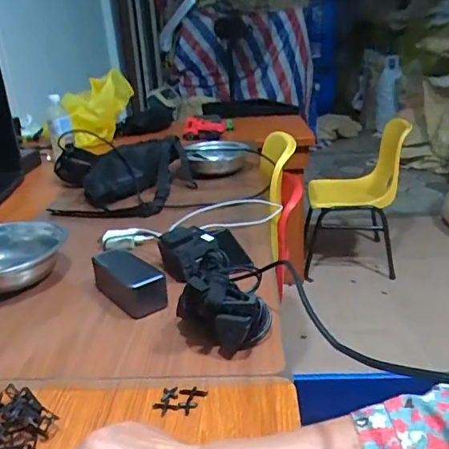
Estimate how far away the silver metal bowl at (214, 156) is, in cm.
128.1
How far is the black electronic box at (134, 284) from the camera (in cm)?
66.8
